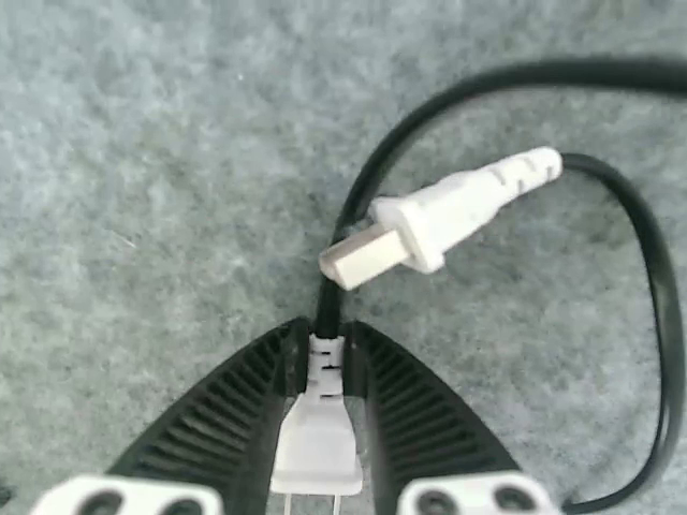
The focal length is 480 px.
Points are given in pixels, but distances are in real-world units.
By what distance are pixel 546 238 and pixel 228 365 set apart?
7.9 centimetres

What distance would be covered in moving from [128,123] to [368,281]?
6.2 centimetres

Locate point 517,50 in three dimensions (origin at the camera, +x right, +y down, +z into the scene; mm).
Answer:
(34, -43, 100)

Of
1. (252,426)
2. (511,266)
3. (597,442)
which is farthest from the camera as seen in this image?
(597,442)

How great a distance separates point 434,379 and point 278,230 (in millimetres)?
47

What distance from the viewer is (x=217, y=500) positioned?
7.2cm

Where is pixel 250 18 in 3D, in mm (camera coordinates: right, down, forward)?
(-20, -47, 95)

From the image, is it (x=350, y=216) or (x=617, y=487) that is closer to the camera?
(x=350, y=216)

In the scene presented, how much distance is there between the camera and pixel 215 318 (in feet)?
0.382

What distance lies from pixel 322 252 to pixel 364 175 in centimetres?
2.0

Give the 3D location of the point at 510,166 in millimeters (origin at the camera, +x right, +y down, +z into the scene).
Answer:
(32, -19, 101)

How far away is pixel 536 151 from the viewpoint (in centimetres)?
10.4

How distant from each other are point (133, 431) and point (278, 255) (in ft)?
0.205

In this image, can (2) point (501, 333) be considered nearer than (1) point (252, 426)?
No

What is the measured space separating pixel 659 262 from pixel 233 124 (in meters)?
0.106

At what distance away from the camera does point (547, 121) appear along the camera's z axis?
106 mm

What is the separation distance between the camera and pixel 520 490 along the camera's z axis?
0.245 feet

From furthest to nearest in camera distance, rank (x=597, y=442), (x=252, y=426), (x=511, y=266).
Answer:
1. (x=597, y=442)
2. (x=511, y=266)
3. (x=252, y=426)

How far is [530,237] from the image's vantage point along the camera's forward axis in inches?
4.52

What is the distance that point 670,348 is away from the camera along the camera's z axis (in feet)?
0.419

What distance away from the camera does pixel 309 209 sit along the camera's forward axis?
0.356ft

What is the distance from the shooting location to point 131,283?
11.2 centimetres

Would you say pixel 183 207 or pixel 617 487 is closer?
pixel 183 207
